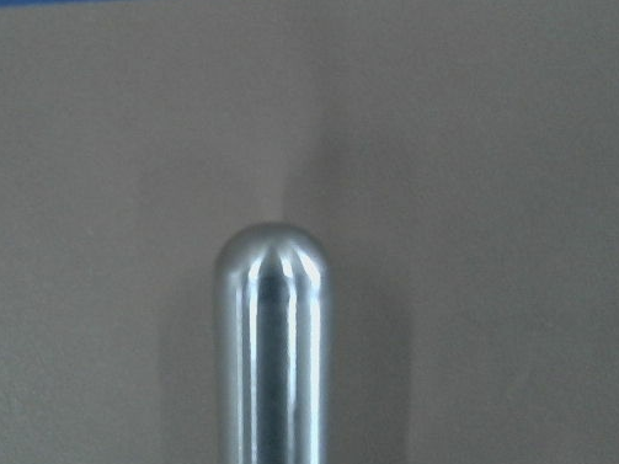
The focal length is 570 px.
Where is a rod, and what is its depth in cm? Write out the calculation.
Position in the image: (273, 297)
Edges: (220, 402), (326, 402)
Span in the image = 326 − 220 = 106 px
Real span ≈ 2.7 cm
Depth = focal length × real span ÷ span in the image = 570 × 2.7 ÷ 106 = 14.5 cm
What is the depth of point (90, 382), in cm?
15.3
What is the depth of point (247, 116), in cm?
12.9
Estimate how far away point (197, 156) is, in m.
0.132
